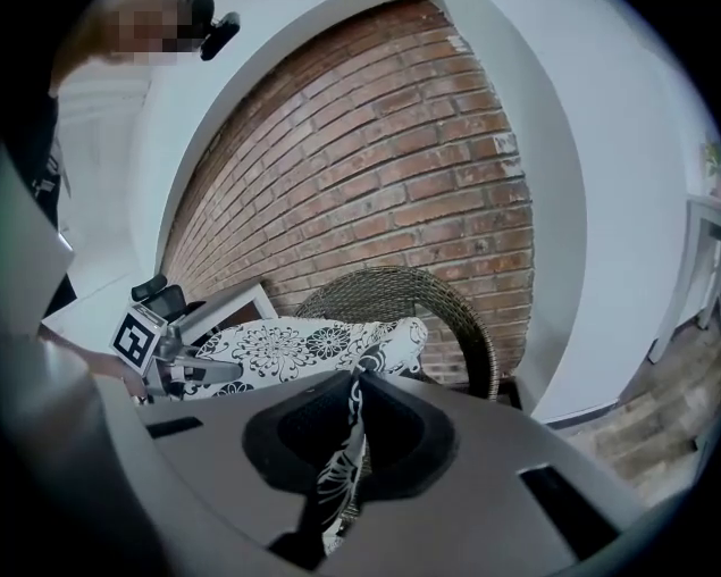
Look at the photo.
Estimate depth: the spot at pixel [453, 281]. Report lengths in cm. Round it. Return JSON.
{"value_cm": 47}
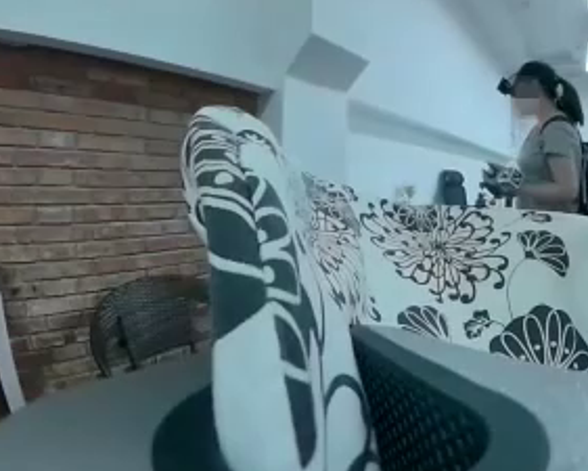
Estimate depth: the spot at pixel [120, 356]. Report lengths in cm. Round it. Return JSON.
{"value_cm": 117}
